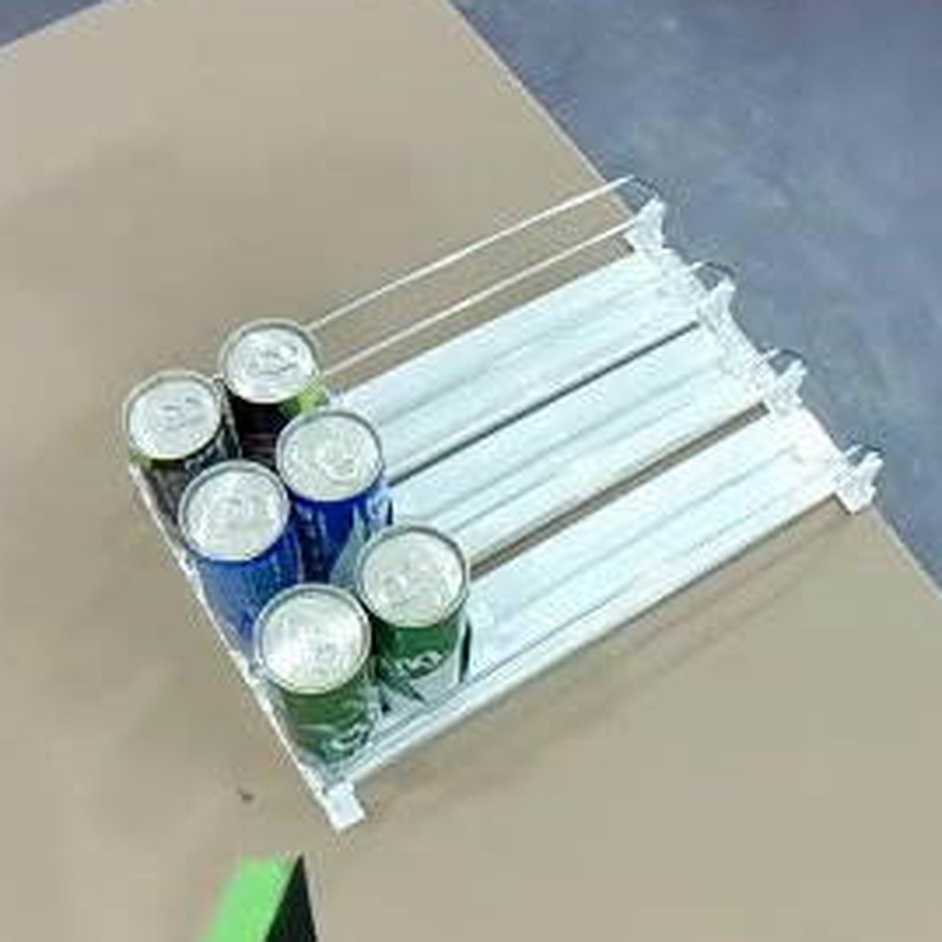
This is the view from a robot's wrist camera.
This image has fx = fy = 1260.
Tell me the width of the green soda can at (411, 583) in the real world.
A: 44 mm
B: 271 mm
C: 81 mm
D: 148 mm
A

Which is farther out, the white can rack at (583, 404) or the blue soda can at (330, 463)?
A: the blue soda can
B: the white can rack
B

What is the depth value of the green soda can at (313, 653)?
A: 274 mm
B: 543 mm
B

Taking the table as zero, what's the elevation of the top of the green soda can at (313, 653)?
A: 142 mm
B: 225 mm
A

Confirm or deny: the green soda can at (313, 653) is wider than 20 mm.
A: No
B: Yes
B

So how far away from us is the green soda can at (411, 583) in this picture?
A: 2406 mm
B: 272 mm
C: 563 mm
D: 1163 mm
C

